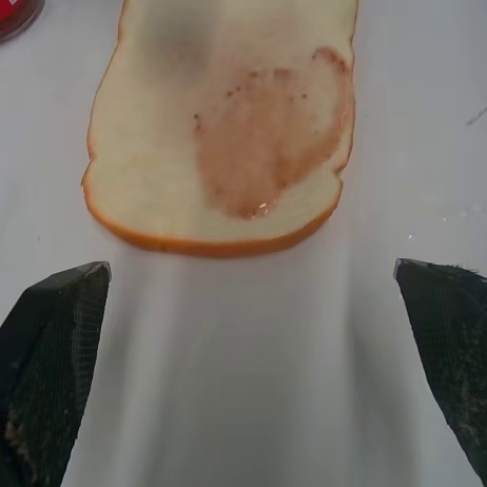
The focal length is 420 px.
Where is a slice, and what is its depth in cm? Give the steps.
Position in the image: (220, 132)
Edges: (91, 111), (354, 122)
Span in pixels = sqrt((354 - 91)^2 + (122 - 111)^2) = 263 px
Real span: about 10.3 cm
Depth = focal length * real span / span in pixels = 420 * 10.3 / 263 = 16.4 cm
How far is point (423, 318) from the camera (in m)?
0.09
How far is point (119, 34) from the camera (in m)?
0.18
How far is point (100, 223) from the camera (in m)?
0.16
